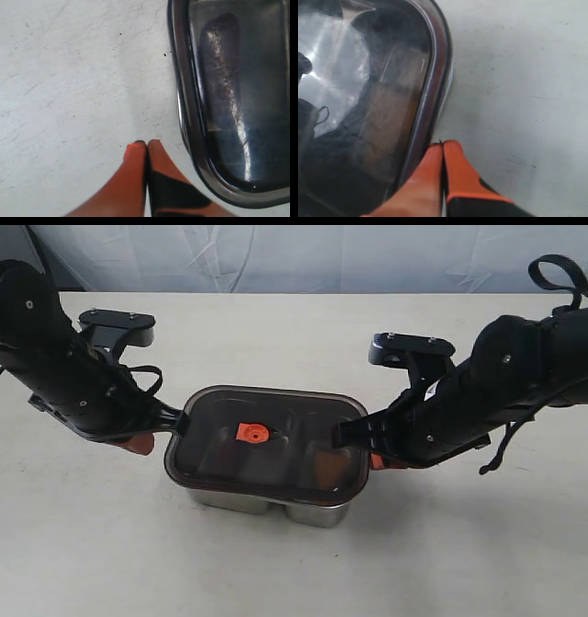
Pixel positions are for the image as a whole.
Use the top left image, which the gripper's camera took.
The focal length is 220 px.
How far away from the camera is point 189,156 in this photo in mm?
206

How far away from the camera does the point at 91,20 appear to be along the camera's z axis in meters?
0.188

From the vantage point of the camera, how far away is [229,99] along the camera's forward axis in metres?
0.195

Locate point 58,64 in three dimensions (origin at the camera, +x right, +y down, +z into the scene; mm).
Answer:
(-72, -28, 188)

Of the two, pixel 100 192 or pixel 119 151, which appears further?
pixel 119 151

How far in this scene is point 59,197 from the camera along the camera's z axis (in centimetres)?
19.8

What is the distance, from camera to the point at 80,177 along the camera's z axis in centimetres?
19.8

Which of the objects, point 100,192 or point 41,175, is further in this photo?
point 41,175

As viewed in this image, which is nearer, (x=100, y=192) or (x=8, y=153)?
(x=100, y=192)

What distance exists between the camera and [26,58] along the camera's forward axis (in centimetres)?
18.5

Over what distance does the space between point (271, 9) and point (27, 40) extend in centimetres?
20.9

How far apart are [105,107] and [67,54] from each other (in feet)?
0.179

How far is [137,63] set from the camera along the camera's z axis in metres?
0.194

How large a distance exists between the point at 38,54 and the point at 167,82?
0.364ft

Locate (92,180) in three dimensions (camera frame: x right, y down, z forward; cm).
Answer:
(-4.6, 7.3, 19.9)

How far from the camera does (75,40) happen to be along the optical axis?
0.188 metres

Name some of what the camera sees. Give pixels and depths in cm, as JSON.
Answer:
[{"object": "sausage", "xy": [223, 86], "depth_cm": 19.4}]

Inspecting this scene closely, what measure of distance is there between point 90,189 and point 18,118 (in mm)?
87
